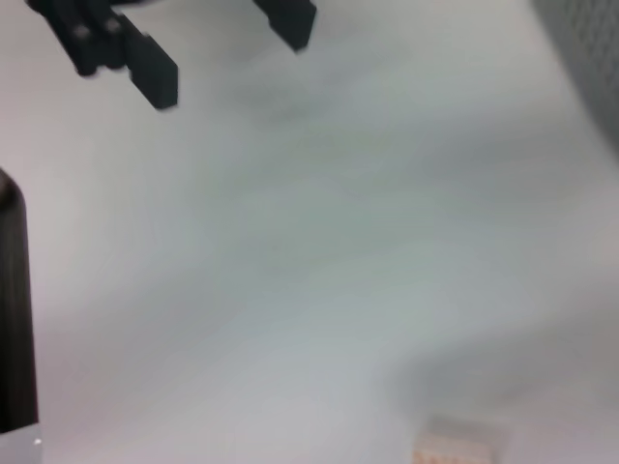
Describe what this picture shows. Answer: A blurry view of a pale, shiny surface with black gripper fingers at the top left, a dark object at the left edge, a grey textured area at the top right and a small pinkish-beige block at the bottom.
For point (166, 188) and the pale cream block at (455, 445), whose distance to the camera is larger? Answer: point (166, 188)
Tell me whether point (158, 335) is closer to the camera than point (237, 47). Reply YES or NO. Answer: YES
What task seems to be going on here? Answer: The gripper may be moving to pick up a small block, though the photo doesn't make the task certain.
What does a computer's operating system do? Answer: It manages the computer's hardware and lets other programs run on it.
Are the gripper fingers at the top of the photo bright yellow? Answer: No, they're black.
